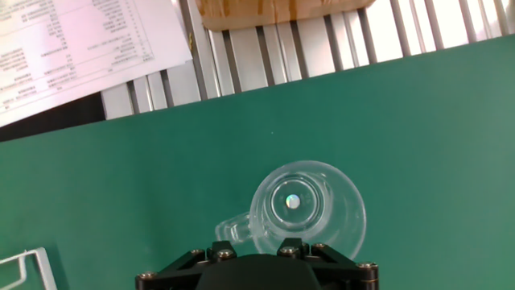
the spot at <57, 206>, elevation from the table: 0.0in
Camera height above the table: 16.3in
